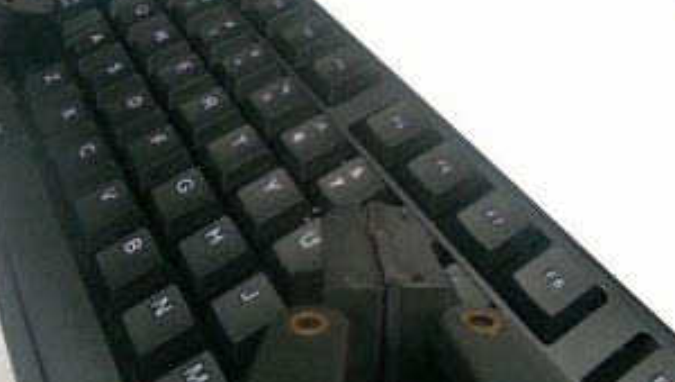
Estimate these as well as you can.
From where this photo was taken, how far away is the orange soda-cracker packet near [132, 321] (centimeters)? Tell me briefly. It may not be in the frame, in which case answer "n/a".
n/a
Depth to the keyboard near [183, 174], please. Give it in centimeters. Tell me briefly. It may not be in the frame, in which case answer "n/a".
Roughly 13.2 cm.
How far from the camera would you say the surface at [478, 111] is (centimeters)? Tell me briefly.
About 16.7 cm from the camera.
